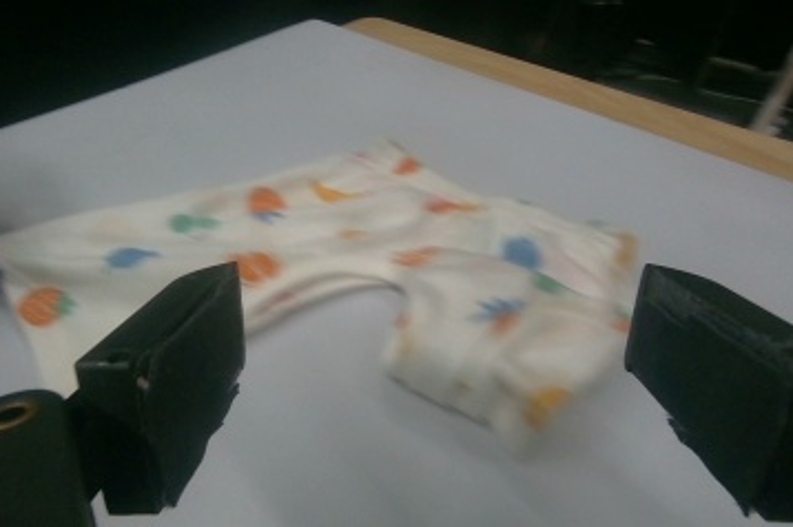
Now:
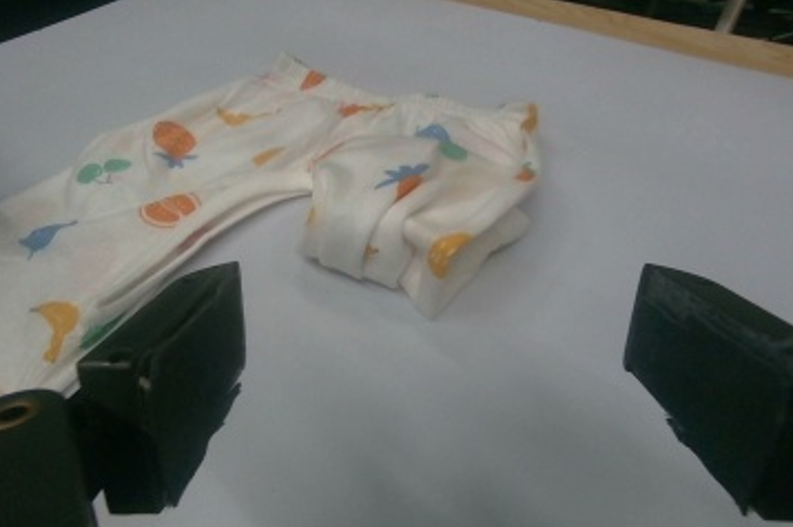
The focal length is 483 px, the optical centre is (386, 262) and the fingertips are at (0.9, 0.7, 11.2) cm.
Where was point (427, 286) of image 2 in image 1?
[517, 430]
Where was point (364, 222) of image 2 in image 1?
[455, 356]
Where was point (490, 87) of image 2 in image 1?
[574, 196]
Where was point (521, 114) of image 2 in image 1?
[615, 239]
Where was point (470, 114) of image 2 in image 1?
[562, 229]
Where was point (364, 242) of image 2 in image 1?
[454, 375]
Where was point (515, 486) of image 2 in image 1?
out of view
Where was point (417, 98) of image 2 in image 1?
[509, 204]
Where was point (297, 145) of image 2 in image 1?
[385, 231]
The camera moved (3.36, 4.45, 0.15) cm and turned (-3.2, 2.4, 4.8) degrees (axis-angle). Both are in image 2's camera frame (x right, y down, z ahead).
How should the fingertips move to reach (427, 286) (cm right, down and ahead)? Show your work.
Match in image 1: (517, 430)
Lens distortion: small
Without the rotation = (517, 430) rotated by (3.2, -2.4, -4.8) degrees = (506, 388)
Shift in y = 388 - 286 = 102 px
Pixels from centre = 388 - 262 = 126 px
Depth = (focal length * move down - pixels from centre * move ahead) / shift = (483 * 4.45 - 126 * 0.15) / 102 = (2149.35 - 18.9) / 102 = 2130.45 / 102 = 20.9 cm
Right of the camera = (x - centre x) * depth / focal length = (427 - 386) * 20.9 / 483 = 1.8 cm
Down from the camera = (y - centre y) * depth / focal length = (286 - 262) * 20.9 / 483 = 1.0 cm
From the fingertips = (right, down, depth) - fingertips = (1.8, 1.0, 20.9) - (0.9, 0.7, 11.2) = (0.9, 0.3, 9.7) cm
Between the fingers? no
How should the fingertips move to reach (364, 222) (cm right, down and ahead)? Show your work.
Match in image 1: (455, 356)
Lens distortion: small
Without the rotation = (455, 356) rotated by (3.2, -2.4, -4.8) degrees = (440, 323)
Shift in y = 323 - 222 = 101 px
Pixels from centre = 323 - 262 = 61 px
Depth = (focal length * move down - pixels from centre * move ahead) / shift = (483 * 4.45 - 61 * 0.15) / 101 = (2149.35 - 9.15) / 101 = 2140.2 / 101 = 21.2 cm
Right of the camera = (x - centre x) * depth / focal length = (364 - 386) * 21.2 / 483 = -1.0 cm
Down from the camera = (y - centre y) * depth / focal length = (222 - 262) * 21.2 / 483 = -1.8 cm
From the fingertips = (right, down, depth) - fingertips = (-1.0, -1.8, 21.2) - (0.9, 0.7, 11.2) = (-1.9, -2.5, 10.0) cm
Between the fingers? no
